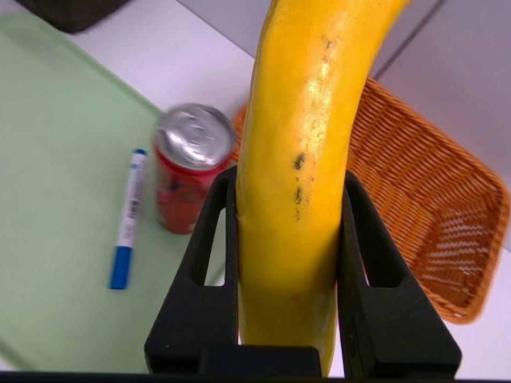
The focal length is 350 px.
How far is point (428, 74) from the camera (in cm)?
36.4
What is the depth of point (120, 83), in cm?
40.4
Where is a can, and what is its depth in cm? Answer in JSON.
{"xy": [192, 145], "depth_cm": 23.4}
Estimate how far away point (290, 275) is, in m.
0.094
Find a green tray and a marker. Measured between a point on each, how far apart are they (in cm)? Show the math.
Green tray: at (29, 124), depth ≈ 36.2 cm
Marker: at (138, 158), depth ≈ 36.3 cm
Gap across the image ≈ 12.2 cm
Depth gap = 36.3 − 36.2 = 0.1 cm
Total distance = √(gap across the image² + depth gap²) = √(12.2² + 0.1²) = 12.2 cm
